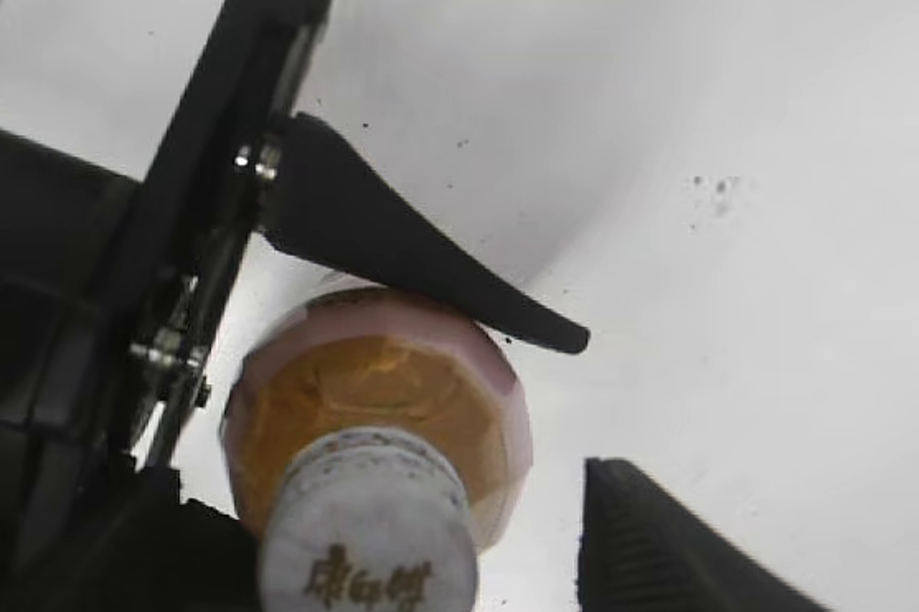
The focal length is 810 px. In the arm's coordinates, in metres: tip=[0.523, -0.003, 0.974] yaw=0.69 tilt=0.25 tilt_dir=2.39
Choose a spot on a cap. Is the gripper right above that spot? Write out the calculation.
Cap: pixel (367, 561)
Spot straight below the gripper: (387, 526)
Gap right in the picture ≈ -0.002 m
Gap up in the picture ≈ 0.004 m
Picture right, in the arm's axes = (cos(yaw), sin(yaw)) = (cos(0.69), sin(0.69)) = (0.771, 0.637)
Picture up, in the arm's axes = (-sin(yaw), cos(yaw)) = (-0.637, 0.771)
Move = gap right * picture right + gap up * picture up = -0.002 * (0.771, 0.637) + 0.004 * (-0.637, 0.771) = (-0.004, 0.002) m
Goal = tip + move = (0.523, -0.003) + (-0.004, 0.002) = (0.519, -0.001) m
Length of the move = sqrt((-0.004)^2 + 0.002^2) = 0.004 m
Lined up (within 0.02 m)? 0.004 < 0.02, so yes
